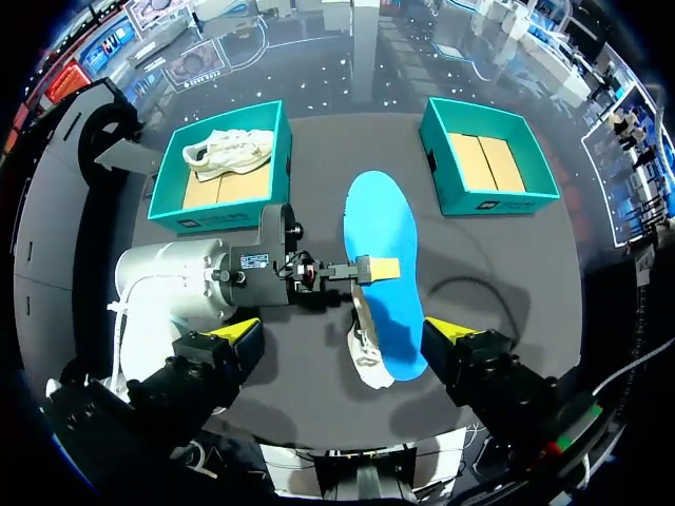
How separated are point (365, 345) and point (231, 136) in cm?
60.6

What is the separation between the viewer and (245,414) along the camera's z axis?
0.425 m

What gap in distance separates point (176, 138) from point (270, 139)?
33.3 centimetres

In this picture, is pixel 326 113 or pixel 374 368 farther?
pixel 326 113

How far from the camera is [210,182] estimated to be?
58.5 centimetres

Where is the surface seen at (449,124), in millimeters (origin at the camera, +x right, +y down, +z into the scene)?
(332, -365, 564)

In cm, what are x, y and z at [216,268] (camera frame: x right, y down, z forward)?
(-13.1, 2.6, 20.7)

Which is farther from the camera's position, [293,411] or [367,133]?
[367,133]

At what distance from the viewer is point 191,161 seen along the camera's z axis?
0.495 metres

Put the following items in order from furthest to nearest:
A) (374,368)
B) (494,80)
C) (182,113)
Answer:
1. (182,113)
2. (494,80)
3. (374,368)

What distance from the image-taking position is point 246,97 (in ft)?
1.709

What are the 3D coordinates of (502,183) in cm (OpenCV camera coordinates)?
(50.1, -18.5, 55.1)

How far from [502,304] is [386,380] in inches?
14.55

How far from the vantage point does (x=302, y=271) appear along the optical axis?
0.671 ft

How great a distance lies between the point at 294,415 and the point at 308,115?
86.9cm

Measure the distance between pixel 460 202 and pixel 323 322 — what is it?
41.6cm

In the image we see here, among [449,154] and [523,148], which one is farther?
[523,148]

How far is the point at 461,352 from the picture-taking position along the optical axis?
75 mm

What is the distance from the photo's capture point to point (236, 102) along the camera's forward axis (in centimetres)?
53.3

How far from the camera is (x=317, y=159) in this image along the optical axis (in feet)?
1.939

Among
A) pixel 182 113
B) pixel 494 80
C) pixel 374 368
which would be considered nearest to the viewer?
pixel 374 368

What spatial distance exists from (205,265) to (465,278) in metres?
0.546

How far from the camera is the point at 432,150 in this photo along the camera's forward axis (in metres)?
0.534
